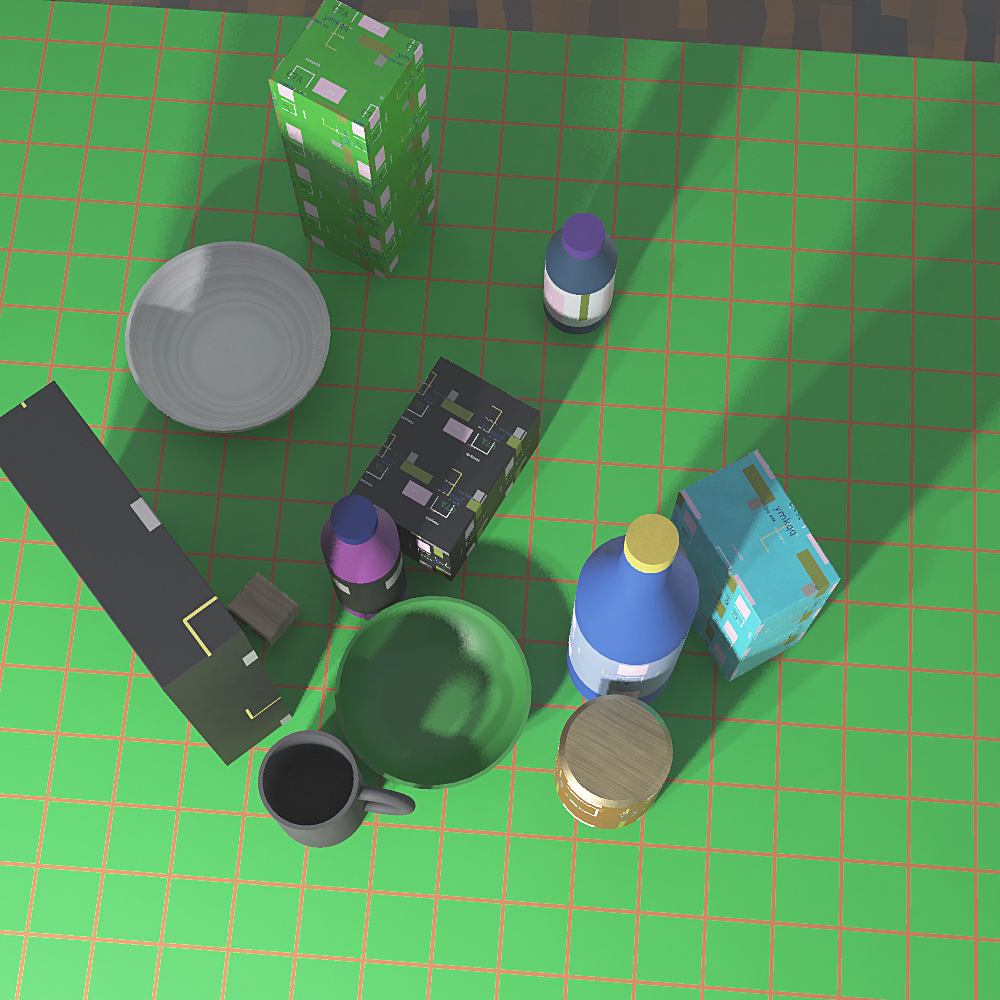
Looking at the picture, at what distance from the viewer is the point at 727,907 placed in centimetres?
126.3

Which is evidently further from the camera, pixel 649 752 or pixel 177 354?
pixel 177 354

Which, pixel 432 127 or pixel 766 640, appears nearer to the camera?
pixel 766 640

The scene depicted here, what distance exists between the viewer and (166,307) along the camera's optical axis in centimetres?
138.3

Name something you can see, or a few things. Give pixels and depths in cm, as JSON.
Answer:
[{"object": "box", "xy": [750, 564], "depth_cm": 115.7}, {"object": "bowl", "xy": [433, 692], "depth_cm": 130.5}]

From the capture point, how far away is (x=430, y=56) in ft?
4.816

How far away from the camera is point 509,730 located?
1279mm

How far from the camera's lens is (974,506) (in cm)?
135.2

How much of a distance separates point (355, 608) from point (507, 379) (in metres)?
0.215

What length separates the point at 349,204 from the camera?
1312 mm

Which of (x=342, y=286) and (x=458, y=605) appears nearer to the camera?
(x=458, y=605)

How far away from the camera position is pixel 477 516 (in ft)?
4.230

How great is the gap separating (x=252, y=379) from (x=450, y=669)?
0.881 feet

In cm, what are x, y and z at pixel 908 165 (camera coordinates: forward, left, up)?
(143.8, -32.0, 26.2)

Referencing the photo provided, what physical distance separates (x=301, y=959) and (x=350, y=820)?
0.352 ft

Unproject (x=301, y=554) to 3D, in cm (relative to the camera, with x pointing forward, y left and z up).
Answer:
(134.1, 14.5, -4.0)

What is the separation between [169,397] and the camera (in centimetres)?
136.1

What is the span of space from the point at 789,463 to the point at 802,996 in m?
0.382
